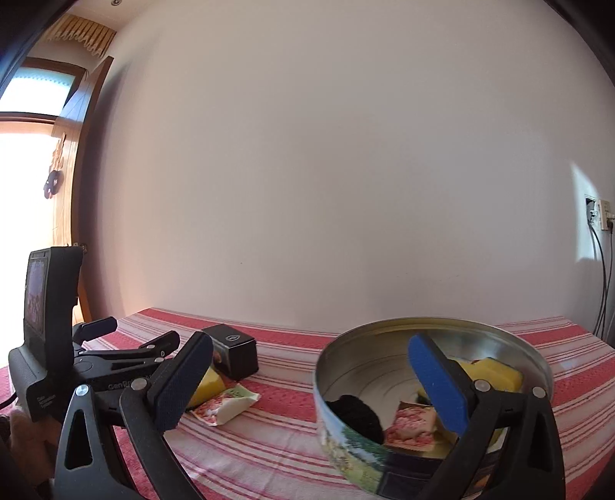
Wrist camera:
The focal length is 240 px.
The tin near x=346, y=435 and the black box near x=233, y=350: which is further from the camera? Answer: The black box.
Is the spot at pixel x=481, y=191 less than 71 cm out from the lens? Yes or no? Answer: Yes.
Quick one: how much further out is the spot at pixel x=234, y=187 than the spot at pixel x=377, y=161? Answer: 8.4 cm.
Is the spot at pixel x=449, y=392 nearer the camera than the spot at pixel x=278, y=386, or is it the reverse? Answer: The spot at pixel x=449, y=392.
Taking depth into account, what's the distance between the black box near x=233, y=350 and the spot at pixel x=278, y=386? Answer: 7.8 cm.
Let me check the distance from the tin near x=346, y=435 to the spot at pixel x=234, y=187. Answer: 49.6 cm.
